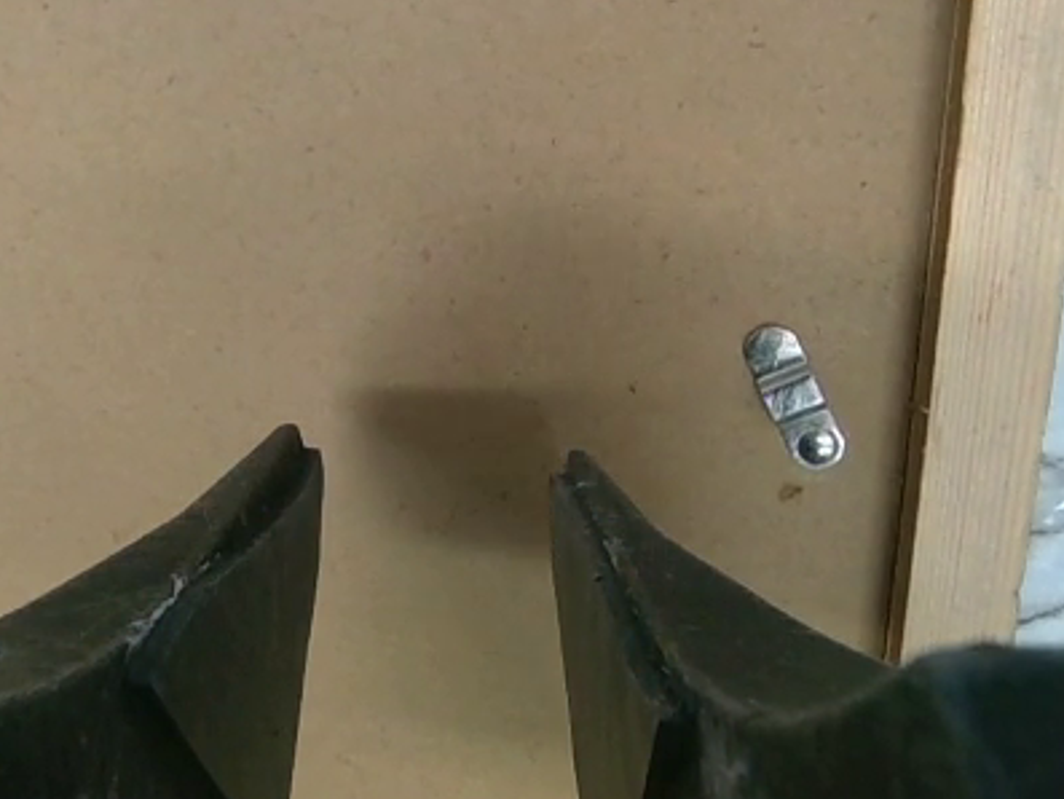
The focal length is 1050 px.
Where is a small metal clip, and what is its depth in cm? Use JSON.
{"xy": [775, 357], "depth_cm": 15.0}
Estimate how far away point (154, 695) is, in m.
0.076
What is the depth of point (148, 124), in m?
0.158
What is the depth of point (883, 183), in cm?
14.2
